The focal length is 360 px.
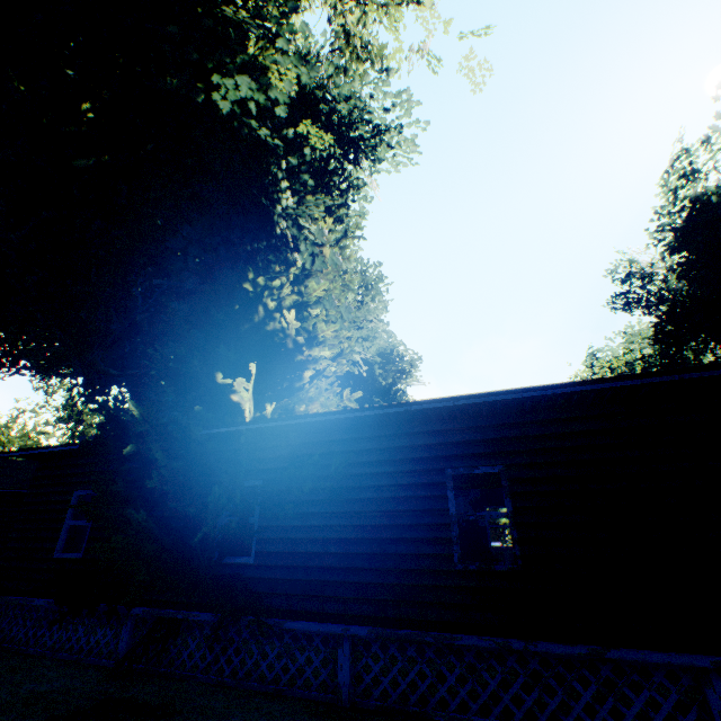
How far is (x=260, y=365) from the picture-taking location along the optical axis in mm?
9406

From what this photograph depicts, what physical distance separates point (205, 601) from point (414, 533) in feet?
14.8

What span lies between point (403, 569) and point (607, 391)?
4.37 metres

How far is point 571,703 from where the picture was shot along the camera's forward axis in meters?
4.92

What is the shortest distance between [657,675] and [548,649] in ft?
4.29

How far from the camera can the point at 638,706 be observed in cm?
468

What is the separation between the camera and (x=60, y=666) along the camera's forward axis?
7.52 m

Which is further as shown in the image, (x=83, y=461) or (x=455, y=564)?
(x=83, y=461)

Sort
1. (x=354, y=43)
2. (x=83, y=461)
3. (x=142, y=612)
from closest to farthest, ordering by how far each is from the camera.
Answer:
(x=142, y=612)
(x=354, y=43)
(x=83, y=461)

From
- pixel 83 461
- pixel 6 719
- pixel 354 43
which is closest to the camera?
pixel 6 719

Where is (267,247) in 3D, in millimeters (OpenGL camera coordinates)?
(-2584, 3148, -10023)

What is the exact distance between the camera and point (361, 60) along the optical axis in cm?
948

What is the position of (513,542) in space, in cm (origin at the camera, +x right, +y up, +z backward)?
(248, -296, -586)

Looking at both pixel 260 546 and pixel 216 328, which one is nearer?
pixel 260 546

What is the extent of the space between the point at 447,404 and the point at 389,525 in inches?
101

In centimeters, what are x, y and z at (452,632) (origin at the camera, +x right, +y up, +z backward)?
(143, -425, -563)

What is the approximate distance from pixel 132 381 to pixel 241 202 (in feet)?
24.4

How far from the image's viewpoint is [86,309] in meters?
8.95

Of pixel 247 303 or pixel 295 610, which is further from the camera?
pixel 247 303

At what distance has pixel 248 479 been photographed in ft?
26.4

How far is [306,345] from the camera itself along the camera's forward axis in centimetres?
956

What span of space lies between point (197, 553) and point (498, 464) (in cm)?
580

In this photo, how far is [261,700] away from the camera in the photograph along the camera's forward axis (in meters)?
5.97
